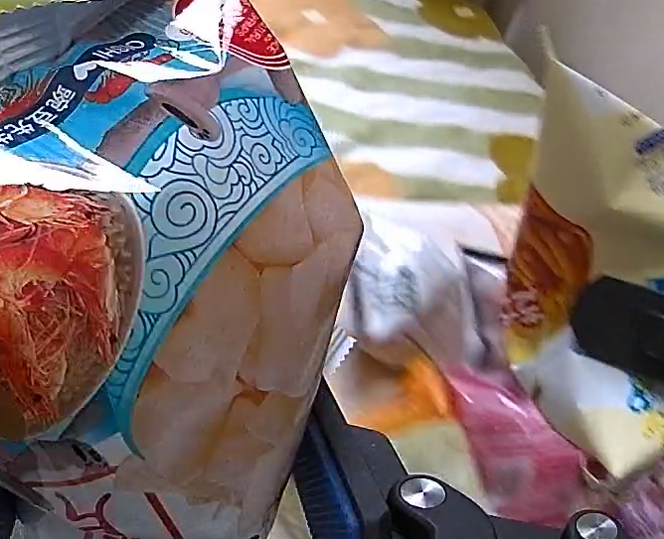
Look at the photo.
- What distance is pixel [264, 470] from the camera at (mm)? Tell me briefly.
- The z-distance from the camera to pixel [264, 470] is 84 mm.
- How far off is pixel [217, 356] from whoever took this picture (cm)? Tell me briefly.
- Pixel [217, 356] has a depth from the camera of 7.6 cm.
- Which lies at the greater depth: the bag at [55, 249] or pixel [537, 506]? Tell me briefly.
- Of the bag at [55, 249] and pixel [537, 506], the more remote from the camera is pixel [537, 506].
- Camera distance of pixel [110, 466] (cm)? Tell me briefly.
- The distance between the lens and pixel [110, 466] is 6.9 cm.
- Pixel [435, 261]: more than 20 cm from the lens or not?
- Yes
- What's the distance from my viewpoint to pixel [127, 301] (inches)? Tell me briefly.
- Relative to the camera, pixel [127, 301] sits at a depth of 2.6 in.
